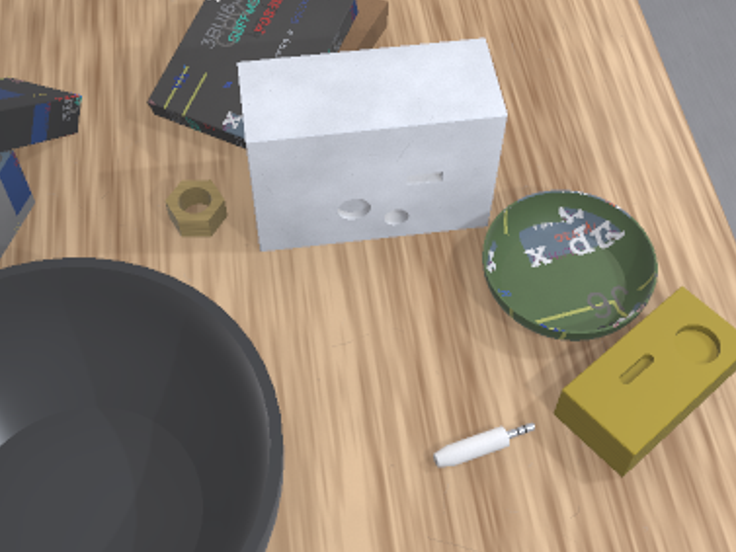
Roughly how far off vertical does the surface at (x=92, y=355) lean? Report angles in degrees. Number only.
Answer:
43
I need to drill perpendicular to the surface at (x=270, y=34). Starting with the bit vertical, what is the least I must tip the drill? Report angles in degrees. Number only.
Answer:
15
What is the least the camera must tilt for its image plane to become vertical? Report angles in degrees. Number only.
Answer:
56
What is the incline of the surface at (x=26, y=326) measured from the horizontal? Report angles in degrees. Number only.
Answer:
68
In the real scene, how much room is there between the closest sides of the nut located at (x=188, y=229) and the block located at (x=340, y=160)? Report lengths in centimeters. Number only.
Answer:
1.4
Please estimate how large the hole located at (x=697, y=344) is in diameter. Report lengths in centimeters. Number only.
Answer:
2.0
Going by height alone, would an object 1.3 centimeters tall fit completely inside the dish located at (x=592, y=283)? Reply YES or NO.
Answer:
YES.
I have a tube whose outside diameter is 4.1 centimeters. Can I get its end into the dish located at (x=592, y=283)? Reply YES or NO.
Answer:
YES.
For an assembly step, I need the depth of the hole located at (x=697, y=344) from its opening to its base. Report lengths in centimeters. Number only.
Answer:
0.5
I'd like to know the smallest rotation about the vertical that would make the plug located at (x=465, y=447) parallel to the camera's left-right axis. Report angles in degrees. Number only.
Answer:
21
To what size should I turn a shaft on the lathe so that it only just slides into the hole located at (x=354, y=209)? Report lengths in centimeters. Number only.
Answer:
1.6
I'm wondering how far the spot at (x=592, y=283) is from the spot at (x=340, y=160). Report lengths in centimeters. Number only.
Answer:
13.8
